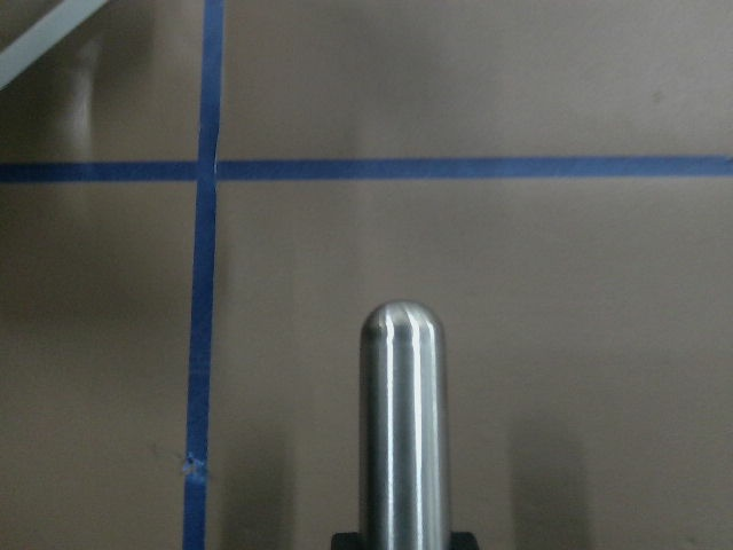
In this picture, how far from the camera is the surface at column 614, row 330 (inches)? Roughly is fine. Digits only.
9
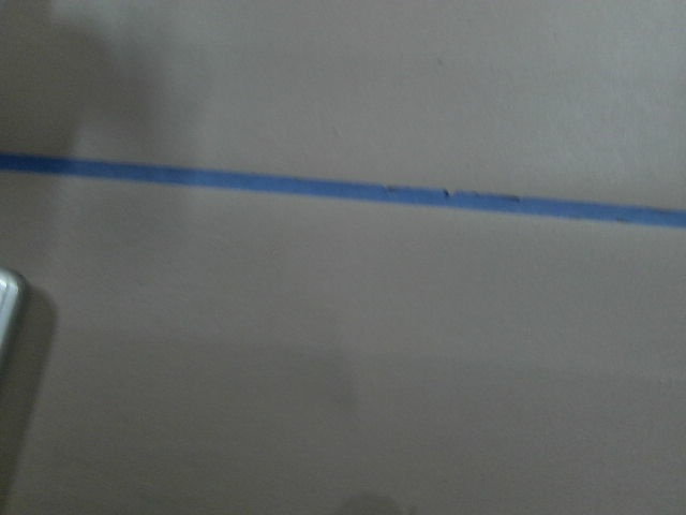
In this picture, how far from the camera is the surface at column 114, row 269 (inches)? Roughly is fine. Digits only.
10
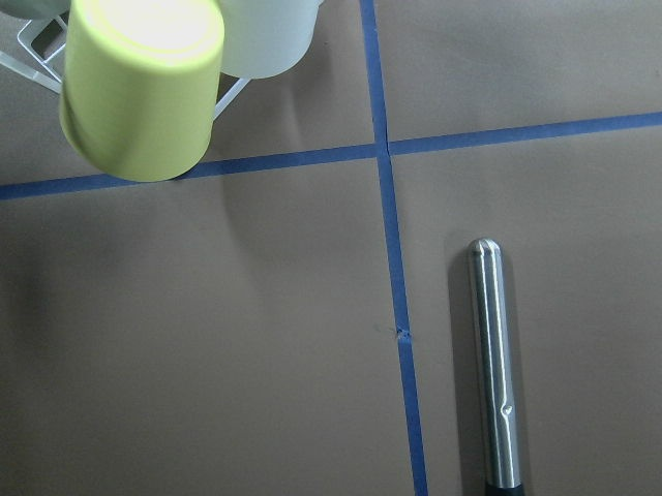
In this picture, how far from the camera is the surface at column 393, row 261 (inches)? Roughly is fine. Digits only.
14
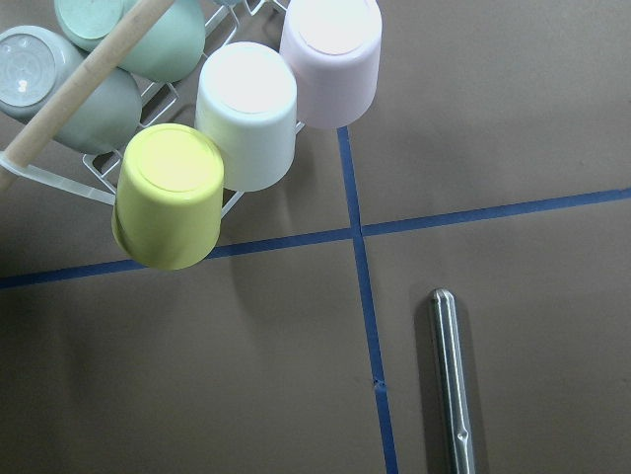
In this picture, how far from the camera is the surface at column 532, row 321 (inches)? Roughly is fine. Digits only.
16
